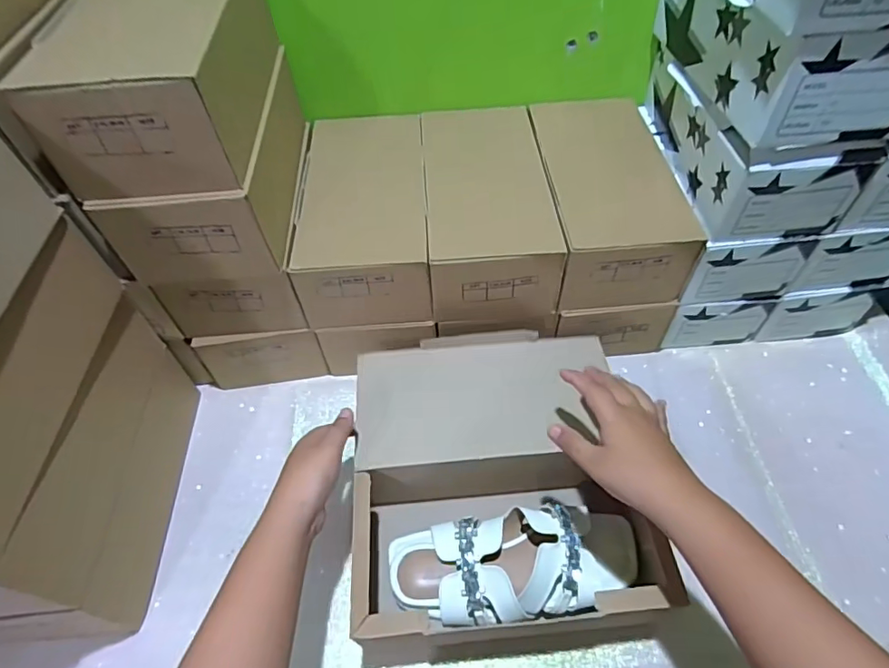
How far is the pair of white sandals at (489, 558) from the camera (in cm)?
49.5
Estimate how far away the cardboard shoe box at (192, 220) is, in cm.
54.5
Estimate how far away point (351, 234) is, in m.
0.559
